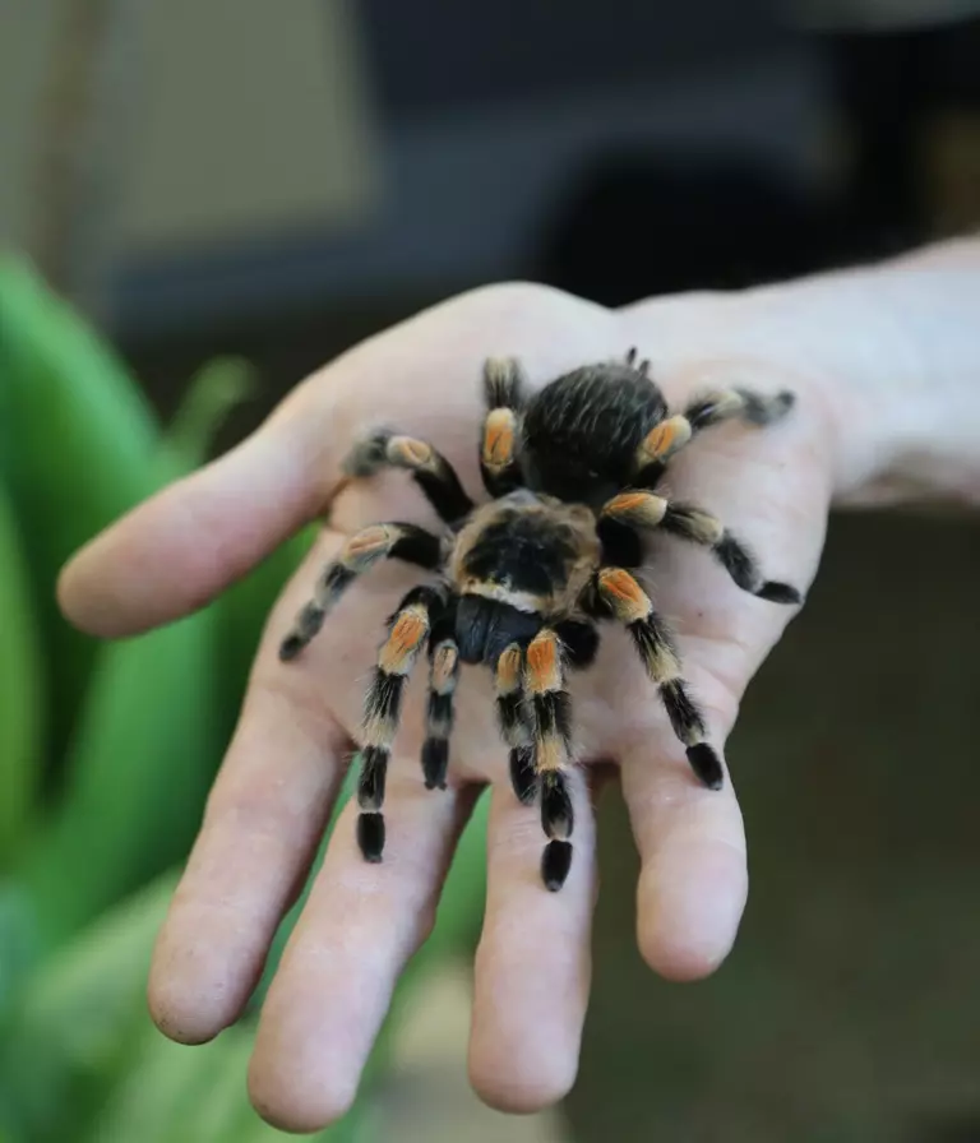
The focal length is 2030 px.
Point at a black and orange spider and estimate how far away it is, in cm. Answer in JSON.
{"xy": [536, 572], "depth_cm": 39.7}
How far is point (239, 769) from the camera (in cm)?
37.2
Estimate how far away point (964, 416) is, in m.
0.447
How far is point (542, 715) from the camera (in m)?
0.359
